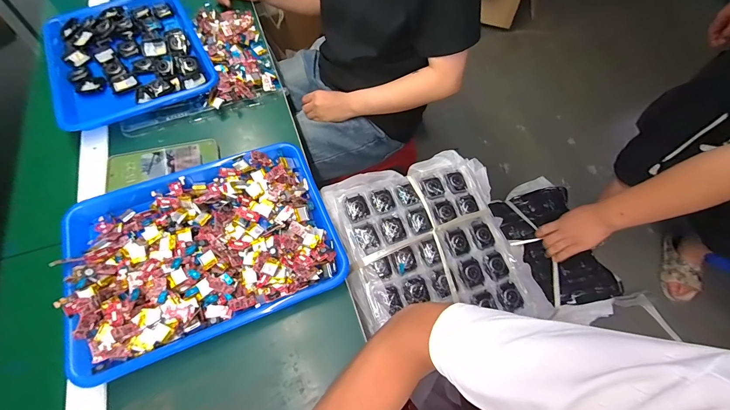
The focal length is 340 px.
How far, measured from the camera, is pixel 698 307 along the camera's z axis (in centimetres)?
111.5

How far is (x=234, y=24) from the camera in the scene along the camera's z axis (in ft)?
2.190

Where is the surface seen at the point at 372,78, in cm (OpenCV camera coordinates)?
(1.6, -27.9, 73.8)

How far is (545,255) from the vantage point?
2.400 ft

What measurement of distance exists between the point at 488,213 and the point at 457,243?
88 millimetres

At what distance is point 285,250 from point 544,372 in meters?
0.327

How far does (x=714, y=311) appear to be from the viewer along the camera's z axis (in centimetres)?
110.4

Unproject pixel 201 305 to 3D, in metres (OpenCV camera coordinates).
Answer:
(-0.201, 0.124, 0.414)

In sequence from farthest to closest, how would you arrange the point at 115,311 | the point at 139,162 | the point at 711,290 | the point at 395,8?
the point at 711,290
the point at 395,8
the point at 139,162
the point at 115,311

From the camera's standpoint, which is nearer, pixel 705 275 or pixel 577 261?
pixel 577 261

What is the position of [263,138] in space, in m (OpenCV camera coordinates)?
(-0.178, -0.118, 0.591)

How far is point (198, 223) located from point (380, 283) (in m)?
0.280

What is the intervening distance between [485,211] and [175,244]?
49.2cm

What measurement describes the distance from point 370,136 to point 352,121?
0.056m

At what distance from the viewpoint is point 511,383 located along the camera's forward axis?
254 millimetres

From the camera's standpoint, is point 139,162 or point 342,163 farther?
point 342,163

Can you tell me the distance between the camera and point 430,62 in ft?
2.190

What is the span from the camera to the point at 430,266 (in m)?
0.548

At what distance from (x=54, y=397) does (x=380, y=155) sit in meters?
0.666

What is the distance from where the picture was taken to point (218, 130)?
576 mm

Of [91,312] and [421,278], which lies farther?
[421,278]

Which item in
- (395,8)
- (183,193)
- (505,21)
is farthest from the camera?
(505,21)

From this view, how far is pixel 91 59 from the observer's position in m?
0.608
